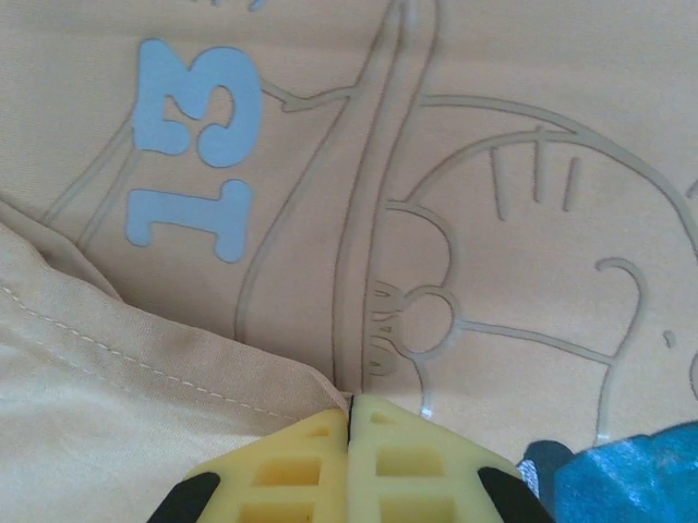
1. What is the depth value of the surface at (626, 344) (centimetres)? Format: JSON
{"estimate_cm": 9.9}
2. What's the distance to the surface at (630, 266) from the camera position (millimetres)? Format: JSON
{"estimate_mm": 95}
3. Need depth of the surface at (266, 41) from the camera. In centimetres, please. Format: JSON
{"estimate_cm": 8.8}
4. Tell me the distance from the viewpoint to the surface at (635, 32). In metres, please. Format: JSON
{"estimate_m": 0.084}
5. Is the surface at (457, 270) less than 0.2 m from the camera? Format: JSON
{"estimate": true}
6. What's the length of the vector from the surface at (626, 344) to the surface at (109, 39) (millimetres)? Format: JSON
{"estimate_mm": 133}
